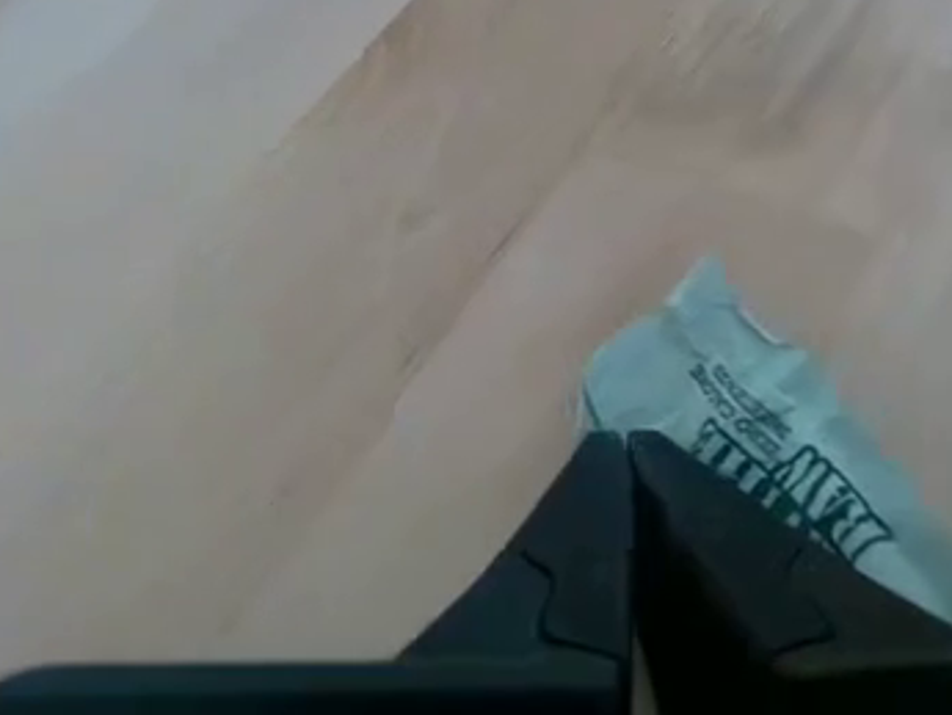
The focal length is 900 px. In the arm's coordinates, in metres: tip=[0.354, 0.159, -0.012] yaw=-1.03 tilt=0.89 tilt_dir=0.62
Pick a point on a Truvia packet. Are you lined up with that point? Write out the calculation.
Truvia packet: at (749, 434)
Spot straight below the gripper: (616, 462)
Gap right in the picture ≈ 0.016 m
Gap up in the picture ≈ 0.001 m
Picture right, in the arm's axes = (cos(yaw), sin(yaw)) = (cos(-1.03), sin(-1.03)) = (0.515, -0.857)
Picture up, in the arm's axes = (-sin(yaw), cos(yaw)) = (0.857, 0.515)
Move = gap right · picture right + gap up · picture up = 0.016 · (0.515, -0.857) + 0.001 · (0.857, 0.515) = (0.009, -0.013) m
Goal = tip + move = (0.354, 0.159) + (0.009, -0.013) = (0.363, 0.146) m
Length of the move = √(0.009² + (-0.013)²) = 0.016 m
Lined up (within 0.02 m)? 0.016 < 0.02, so yes
